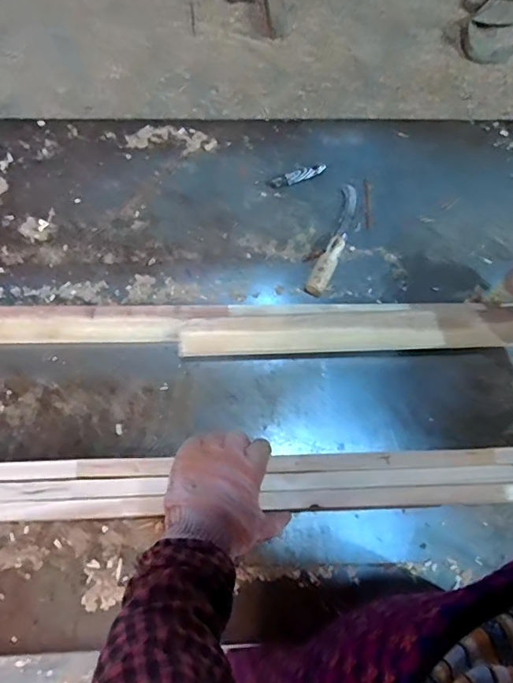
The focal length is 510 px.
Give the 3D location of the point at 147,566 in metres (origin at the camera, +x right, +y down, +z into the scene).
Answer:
(-0.094, 0.193, 0.449)

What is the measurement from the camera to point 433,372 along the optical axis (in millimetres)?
627

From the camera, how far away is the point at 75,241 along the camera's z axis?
68.7 centimetres

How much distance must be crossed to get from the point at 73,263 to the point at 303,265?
0.309 m

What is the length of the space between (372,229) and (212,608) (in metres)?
0.509

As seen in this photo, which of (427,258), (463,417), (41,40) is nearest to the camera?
(463,417)

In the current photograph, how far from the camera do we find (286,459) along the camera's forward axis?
561 millimetres

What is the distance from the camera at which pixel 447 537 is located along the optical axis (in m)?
0.584

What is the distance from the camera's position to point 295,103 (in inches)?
68.48

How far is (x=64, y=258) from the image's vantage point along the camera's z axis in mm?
679

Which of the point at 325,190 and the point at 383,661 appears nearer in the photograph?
the point at 383,661

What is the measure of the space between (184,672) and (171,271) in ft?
1.537

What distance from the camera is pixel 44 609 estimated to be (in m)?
0.544

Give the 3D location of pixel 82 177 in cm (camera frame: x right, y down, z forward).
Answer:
(-25.0, -23.7, 72.1)

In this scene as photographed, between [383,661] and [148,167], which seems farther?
[148,167]

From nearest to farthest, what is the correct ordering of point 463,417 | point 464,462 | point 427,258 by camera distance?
point 464,462 < point 463,417 < point 427,258

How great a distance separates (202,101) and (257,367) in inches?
53.62

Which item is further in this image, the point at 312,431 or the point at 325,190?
the point at 325,190

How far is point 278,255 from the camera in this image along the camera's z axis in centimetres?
69.1

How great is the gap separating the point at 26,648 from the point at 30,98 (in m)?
1.726

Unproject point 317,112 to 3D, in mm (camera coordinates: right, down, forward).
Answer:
(217, -824, 1792)

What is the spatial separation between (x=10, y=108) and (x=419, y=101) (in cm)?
138.1

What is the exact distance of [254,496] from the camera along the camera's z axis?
0.532 m
